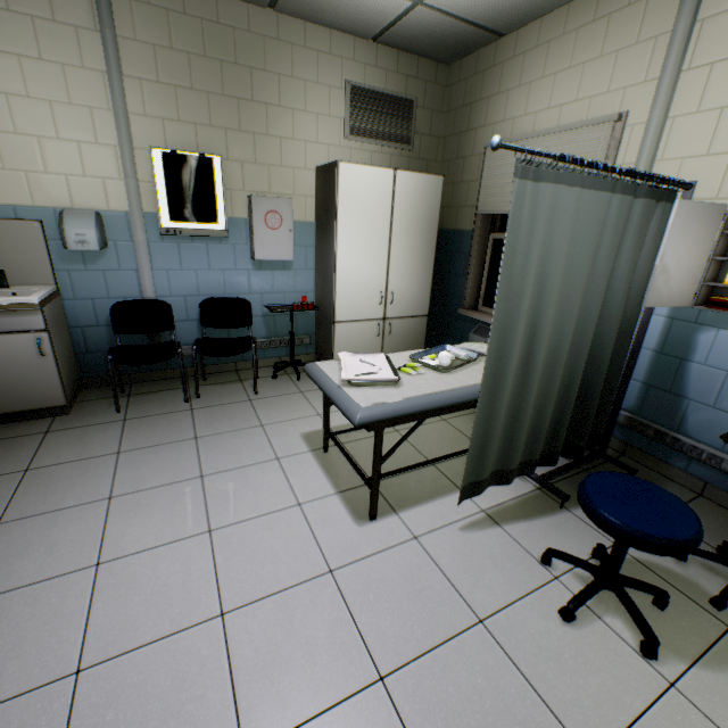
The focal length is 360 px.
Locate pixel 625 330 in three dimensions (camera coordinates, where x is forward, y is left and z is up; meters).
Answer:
(2.27, -1.63, 0.21)

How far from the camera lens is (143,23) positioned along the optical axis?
2832mm

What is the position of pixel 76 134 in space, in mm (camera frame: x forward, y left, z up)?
(2869, 2264, 1807)

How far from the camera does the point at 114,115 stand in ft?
9.50

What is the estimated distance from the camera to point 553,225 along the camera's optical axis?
64.7 inches

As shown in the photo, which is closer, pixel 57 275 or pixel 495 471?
pixel 495 471

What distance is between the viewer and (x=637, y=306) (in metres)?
2.25

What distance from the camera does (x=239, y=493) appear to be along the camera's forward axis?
2.26 meters

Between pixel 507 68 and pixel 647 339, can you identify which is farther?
pixel 507 68

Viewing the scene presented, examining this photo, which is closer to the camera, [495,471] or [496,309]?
[496,309]

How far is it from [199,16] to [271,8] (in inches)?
24.3

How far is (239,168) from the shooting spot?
11.3 ft

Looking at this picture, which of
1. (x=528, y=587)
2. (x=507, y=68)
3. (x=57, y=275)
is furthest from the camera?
(x=507, y=68)

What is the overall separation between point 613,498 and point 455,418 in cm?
181

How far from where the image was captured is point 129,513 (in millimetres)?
2059

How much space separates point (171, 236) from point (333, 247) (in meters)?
1.51

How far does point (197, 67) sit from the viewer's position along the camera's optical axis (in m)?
3.06

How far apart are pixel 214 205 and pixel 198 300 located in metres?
0.93

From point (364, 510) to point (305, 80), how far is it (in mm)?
3827

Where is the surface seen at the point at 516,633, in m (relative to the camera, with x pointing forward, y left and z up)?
(1.55, -0.65, -1.15)

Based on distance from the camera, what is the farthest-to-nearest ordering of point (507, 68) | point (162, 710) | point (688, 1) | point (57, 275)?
1. point (507, 68)
2. point (57, 275)
3. point (688, 1)
4. point (162, 710)

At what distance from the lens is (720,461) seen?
91.2 inches

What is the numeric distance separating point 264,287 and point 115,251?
134cm
